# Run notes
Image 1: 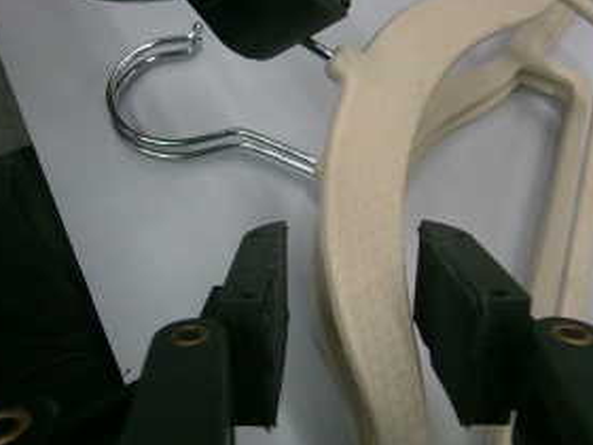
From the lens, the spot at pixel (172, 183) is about 14.4 centimetres away.
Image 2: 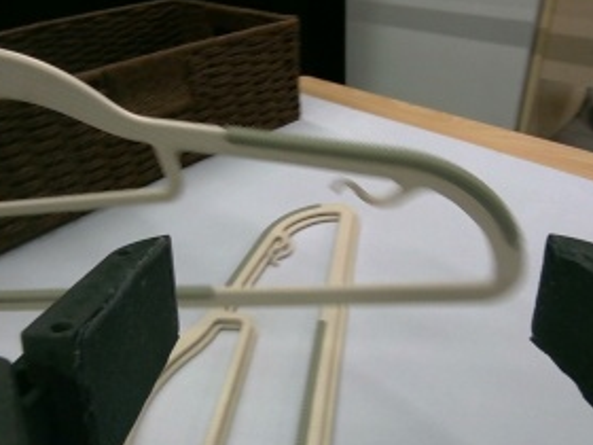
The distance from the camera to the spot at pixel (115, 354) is 7.2 centimetres.
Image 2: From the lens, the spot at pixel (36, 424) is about 6.3 centimetres away.
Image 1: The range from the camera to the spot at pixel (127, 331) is 12.3 centimetres.
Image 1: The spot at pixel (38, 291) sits 22.5 centimetres from the camera.
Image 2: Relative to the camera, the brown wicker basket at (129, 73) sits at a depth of 41.3 centimetres.
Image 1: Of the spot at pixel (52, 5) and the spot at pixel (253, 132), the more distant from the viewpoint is the spot at pixel (52, 5).
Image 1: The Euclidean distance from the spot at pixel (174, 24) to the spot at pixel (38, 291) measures 14.2 centimetres.
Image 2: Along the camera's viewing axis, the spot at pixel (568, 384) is 24.9 centimetres out.
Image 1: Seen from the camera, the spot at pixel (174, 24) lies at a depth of 17.6 centimetres.
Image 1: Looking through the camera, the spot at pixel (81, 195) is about 14.2 centimetres away.
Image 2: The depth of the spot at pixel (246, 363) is 28.5 centimetres.
